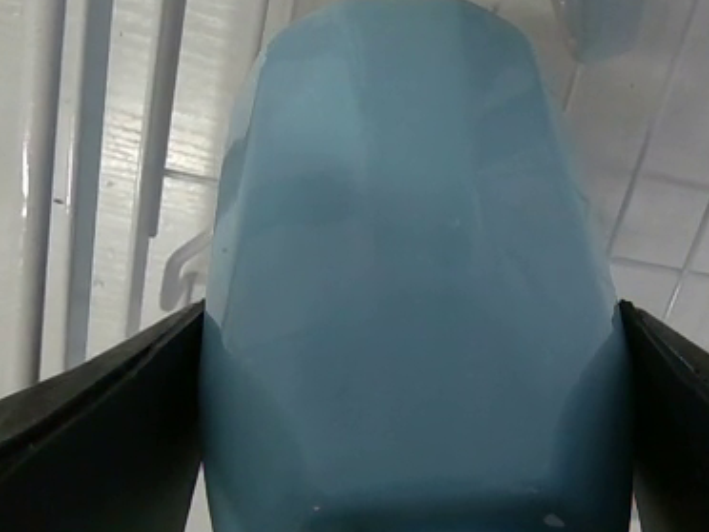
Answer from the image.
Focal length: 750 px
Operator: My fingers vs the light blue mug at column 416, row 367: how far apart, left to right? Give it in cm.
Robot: Right: 0.2 centimetres
